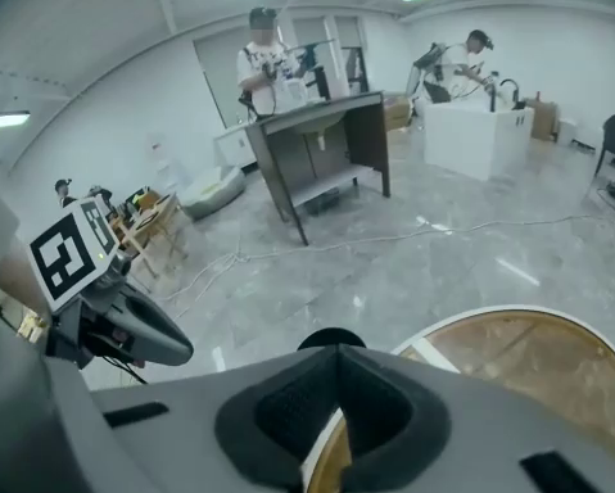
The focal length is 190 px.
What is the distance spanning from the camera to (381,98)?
934mm

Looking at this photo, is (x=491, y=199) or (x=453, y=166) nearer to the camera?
(x=491, y=199)

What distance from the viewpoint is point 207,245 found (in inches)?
66.77

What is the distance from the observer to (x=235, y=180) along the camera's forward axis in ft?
7.937

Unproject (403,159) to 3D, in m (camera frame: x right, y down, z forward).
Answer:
(1.003, -0.942, 1.806)

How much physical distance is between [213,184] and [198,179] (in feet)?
1.666

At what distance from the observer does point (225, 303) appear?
3.552ft

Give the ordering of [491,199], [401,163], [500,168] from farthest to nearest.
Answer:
[401,163] > [500,168] > [491,199]

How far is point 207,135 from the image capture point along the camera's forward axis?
2.958 m

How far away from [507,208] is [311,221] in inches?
55.09

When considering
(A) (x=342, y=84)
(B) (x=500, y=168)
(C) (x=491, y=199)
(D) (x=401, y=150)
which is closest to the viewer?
(A) (x=342, y=84)

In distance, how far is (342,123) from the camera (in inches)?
52.89

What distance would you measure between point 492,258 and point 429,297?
1.391ft

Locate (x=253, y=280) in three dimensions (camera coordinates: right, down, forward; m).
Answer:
(-0.325, 0.202, 1.149)

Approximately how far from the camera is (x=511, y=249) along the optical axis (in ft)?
2.230

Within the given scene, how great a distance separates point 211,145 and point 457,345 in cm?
391.2

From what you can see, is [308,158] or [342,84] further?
[308,158]

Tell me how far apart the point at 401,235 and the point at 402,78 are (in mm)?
4658

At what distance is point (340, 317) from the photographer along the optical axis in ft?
2.598

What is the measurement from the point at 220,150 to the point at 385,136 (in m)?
2.622

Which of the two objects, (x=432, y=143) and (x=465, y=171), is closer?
(x=465, y=171)

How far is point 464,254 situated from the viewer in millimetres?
780

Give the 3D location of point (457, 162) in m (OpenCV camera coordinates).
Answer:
(1.284, -0.757, 1.310)
